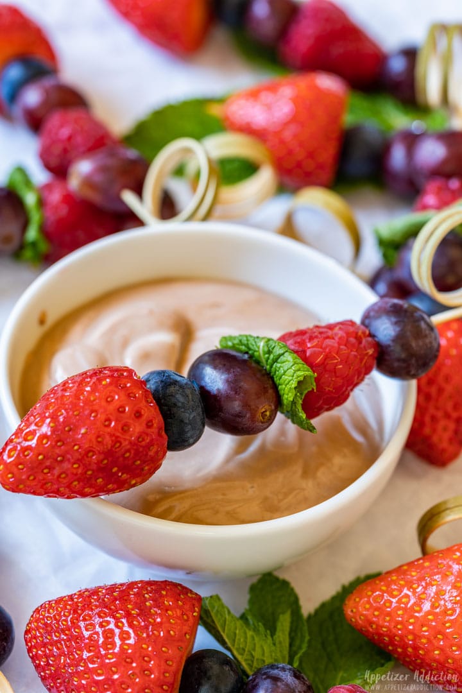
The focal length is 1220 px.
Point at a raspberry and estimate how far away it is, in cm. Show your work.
Pixel: (333, 361)
Edges: (318, 416), (344, 320)
Apparent span = √((344 − 318)² + (416 − 320)²) = 99 px
True span ≈ 2.2 cm
Depth = focal length × true span / apparent span = 1220 × 2.2 / 99 = 27.1 cm
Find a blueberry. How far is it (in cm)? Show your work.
Pixel: (177, 407)
Edges: (163, 370), (192, 444)
Apparent span = √((192 − 163)² + (444 − 370)²) = 79 px
True span ≈ 1.7 cm
Depth = focal length × true span / apparent span = 1220 × 1.7 / 79 = 26.3 cm
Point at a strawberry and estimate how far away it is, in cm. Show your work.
Pixel: (295, 123)
Edges: (248, 88), (338, 158)
Apparent span = √((338 − 248)² + (158 − 88)²) = 114 px
True span ≈ 3.6 cm
Depth = focal length × true span / apparent span = 1220 × 3.6 / 114 = 38.5 cm
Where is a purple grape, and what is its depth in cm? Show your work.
Pixel: (235, 392)
Edges: (201, 355), (267, 427)
Apparent span = √((267 − 201)² + (427 − 355)²) = 98 px
True span ≈ 2.1 cm
Depth = focal length × true span / apparent span = 1220 × 2.1 / 98 = 26.1 cm
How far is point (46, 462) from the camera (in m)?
0.245
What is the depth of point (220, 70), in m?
0.441
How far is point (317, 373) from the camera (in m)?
0.267
